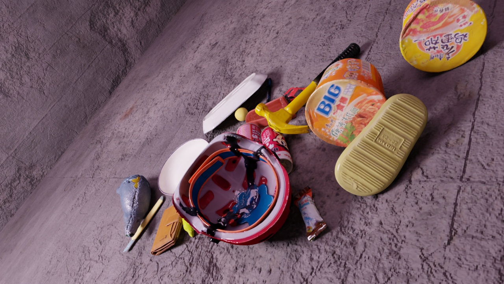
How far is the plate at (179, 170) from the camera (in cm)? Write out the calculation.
Edges: (201, 138), (162, 193)
Real size ≈ 19.3 cm
Size in the image = √((201 - 162)² + (193 - 138)²) = 67 px
Focal length ≈ 360 px
Depth = focal length · real size / size in the image = 360 · 19.3 / 67 = 103.7 cm
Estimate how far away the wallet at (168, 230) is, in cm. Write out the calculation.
Edges: (173, 205), (156, 255)
Real size ≈ 13.4 cm
Size in the image = √((173 - 156)² + (255 - 205)²) = 53 px
Depth = focal length · real size / size in the image = 360 · 13.4 / 53 = 91.0 cm
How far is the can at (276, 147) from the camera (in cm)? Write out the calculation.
Edges: (261, 131), (292, 168)
Real size ≈ 10.9 cm
Size in the image = √((292 - 261)² + (168 - 131)²) = 48 px
Depth = focal length · real size / size in the image = 360 · 10.9 / 48 = 81.8 cm
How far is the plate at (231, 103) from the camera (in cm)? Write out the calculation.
Edges: (203, 132), (266, 74)
Real size ≈ 26.4 cm
Size in the image = √((266 - 203)² + (132 - 74)²) = 86 px
Depth = focal length · real size / size in the image = 360 · 26.4 / 86 = 110.5 cm
